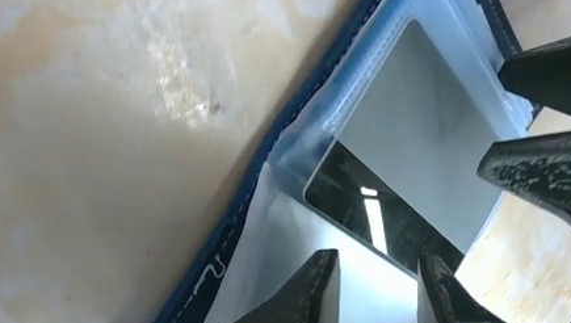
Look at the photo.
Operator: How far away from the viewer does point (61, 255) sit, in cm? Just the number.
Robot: 12.3
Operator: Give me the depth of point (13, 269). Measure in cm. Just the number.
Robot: 11.8
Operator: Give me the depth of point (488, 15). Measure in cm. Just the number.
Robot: 17.7
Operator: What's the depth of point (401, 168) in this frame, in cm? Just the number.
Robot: 17.1
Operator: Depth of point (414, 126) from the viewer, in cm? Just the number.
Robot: 16.9
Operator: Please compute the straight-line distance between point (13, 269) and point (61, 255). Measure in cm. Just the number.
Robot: 0.9
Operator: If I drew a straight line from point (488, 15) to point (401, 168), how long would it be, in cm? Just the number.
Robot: 5.8
